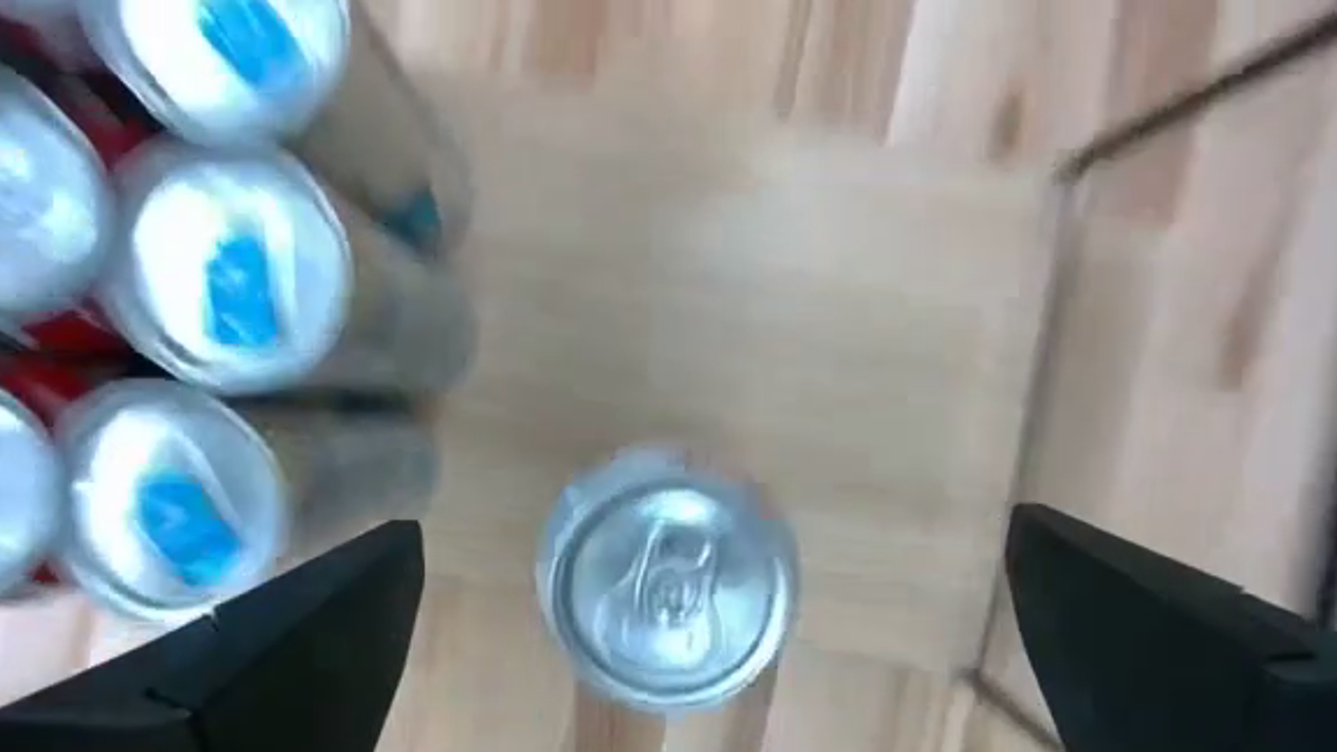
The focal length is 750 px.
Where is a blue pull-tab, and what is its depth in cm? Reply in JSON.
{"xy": [179, 521], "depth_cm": 15.8}
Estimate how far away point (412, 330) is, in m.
0.210
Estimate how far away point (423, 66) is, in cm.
33.3
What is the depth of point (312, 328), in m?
0.156
